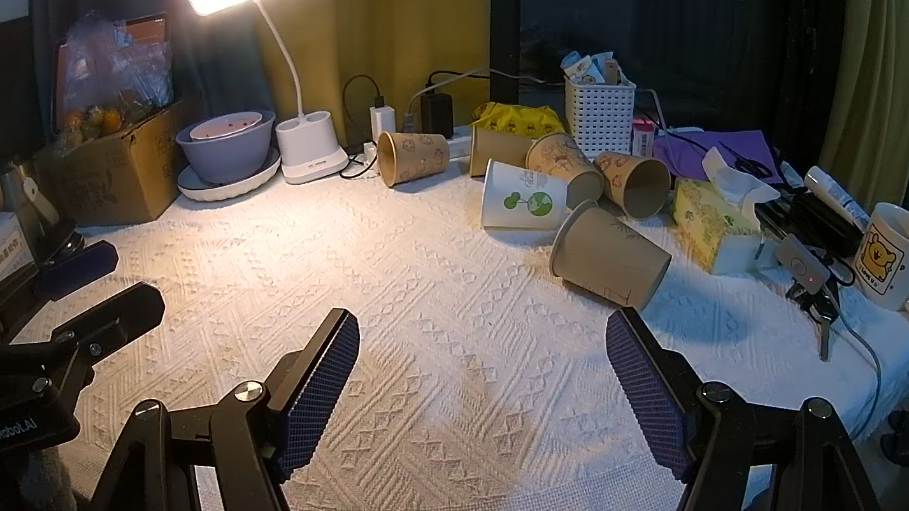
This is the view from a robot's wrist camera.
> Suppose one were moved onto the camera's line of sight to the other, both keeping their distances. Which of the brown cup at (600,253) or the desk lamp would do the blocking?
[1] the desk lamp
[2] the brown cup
2
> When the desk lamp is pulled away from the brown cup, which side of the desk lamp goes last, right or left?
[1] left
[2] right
2
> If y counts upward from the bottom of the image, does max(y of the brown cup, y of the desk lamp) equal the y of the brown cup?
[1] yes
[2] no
2
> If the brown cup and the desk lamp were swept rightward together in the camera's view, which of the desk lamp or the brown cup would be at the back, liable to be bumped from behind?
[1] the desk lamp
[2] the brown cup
1
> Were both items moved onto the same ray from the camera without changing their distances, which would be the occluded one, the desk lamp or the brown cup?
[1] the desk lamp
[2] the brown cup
1
